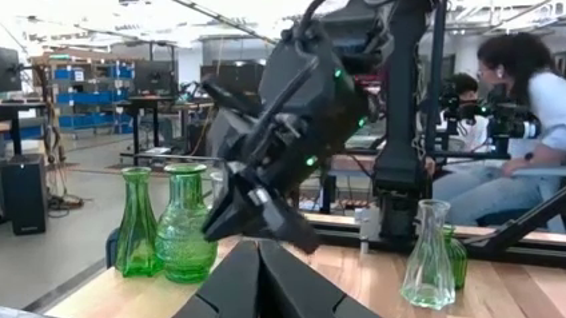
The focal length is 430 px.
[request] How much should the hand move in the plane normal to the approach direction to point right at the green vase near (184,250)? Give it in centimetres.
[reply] 5.4 to the left, 18.6 down
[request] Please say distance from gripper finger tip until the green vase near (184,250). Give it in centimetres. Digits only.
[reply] 39.9
